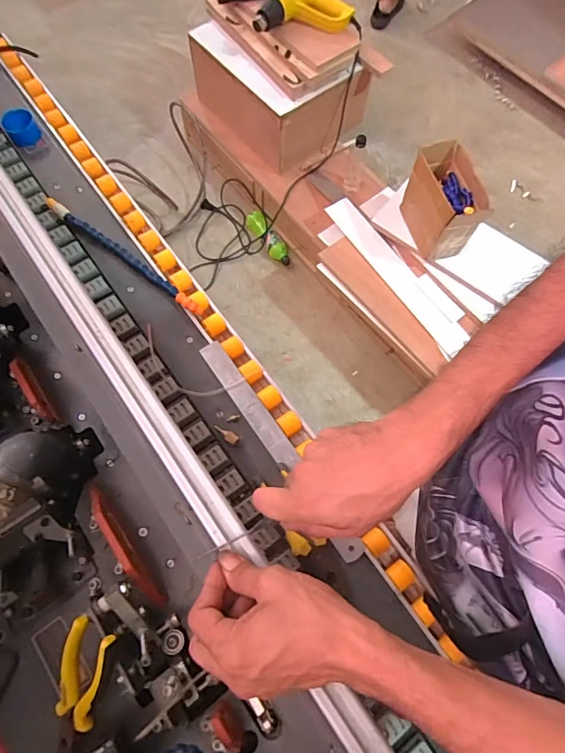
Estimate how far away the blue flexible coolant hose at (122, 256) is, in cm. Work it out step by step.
Edges: (45, 200), (202, 312)
Physical size ≈ 28.0 cm
Size in pixels = √((202 - 45)² + (312 - 200)²) = 193 px
Focal length ≈ 440 px
Distance = focal length × physical size / size in pixels = 440 × 28.0 / 193 = 63.8 cm
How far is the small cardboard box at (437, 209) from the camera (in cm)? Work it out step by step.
Edges: (446, 140), (446, 258)
Physical size ≈ 31.6 cm
Size in pixels = 258 - 140 = 118 px
Distance = focal length × physical size / size in pixels = 440 × 31.6 / 118 = 117.8 cm
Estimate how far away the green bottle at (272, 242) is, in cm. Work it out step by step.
Edges: (250, 213), (287, 265)
Physical size ≈ 23.0 cm
Size in pixels = √((287 - 250)² + (265 - 213)²) = 64 px
Distance = focal length × physical size / size in pixels = 440 × 23.0 / 64 = 158.1 cm
